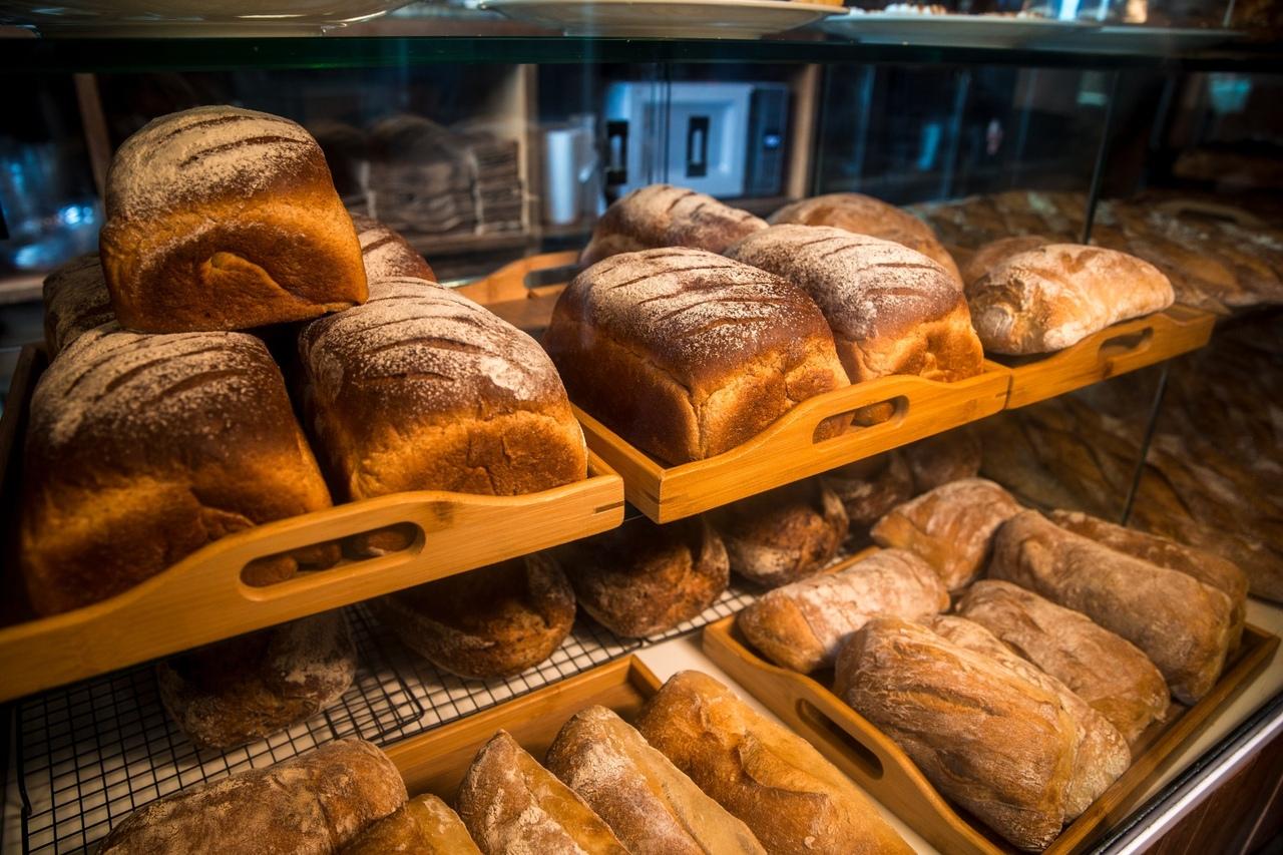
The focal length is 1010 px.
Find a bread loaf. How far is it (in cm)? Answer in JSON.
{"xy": [155, 458], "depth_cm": 44.4}
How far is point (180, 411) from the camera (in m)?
0.450
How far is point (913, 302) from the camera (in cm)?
64.3
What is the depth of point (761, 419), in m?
0.591
